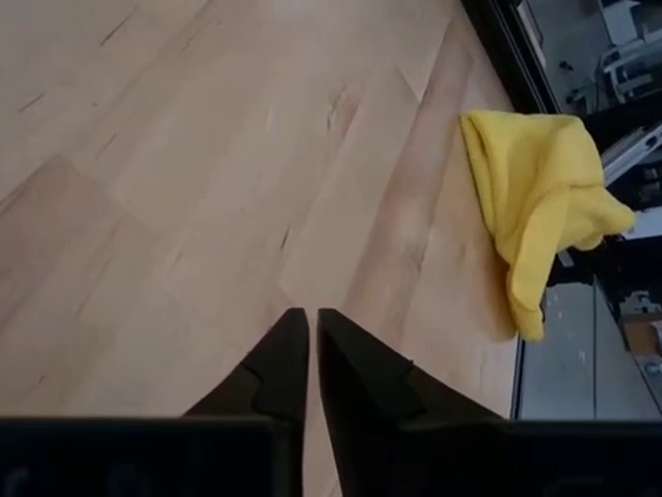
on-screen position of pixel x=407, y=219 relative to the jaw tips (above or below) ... above
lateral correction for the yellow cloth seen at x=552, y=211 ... right
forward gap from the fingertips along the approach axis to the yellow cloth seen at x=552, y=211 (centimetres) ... 22.3
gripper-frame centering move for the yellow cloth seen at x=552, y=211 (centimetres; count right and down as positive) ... 19.4, 2.8
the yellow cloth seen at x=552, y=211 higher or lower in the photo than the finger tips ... higher
